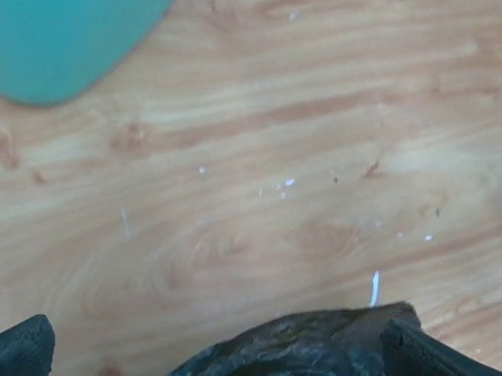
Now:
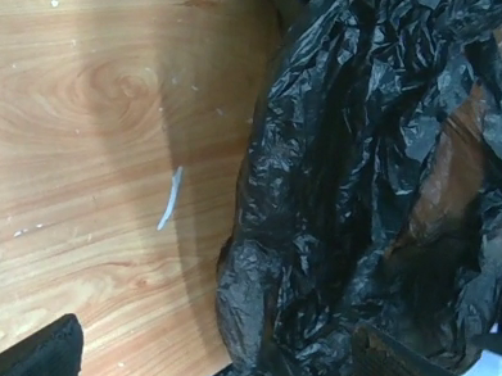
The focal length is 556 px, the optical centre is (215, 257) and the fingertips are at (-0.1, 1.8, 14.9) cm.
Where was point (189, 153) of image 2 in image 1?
[381, 263]
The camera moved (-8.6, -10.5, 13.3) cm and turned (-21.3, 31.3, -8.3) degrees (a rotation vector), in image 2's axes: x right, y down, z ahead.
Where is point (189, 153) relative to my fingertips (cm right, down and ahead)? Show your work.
Match in image 1: (381, 263)
Lens distortion: small
Corrected for the turn = (381, 263) rotated by (21.3, -31.3, 8.3) degrees = (81, 46)
Disparity in x = 81 - 189 = -108 px
Pixels from centre = 81 - 215 = -134 px
Depth = (focal length * move right - pixels from centre * move ahead) / disparity = (556 * (-8.6) - (-134) * 13.3) / (-108) = (-4781.6 - (-1782.2)) / (-108) = -2999.4 / (-108) = 27.8 cm
Right of the camera = (x - centre x) * depth / focal length = (189 - 215) * 27.8 / 556 = -1.3 cm
Down from the camera = (y - centre y) * depth / focal length = (153 - 257) * 27.8 / 556 = -5.2 cm
From the fingertips = (right, down, depth) - fingertips = (-1.3, -5.2, 27.8) - (-0.1, 1.8, 14.9) = (-1.2, -7.0, 12.9) cm
Between the fingers? no
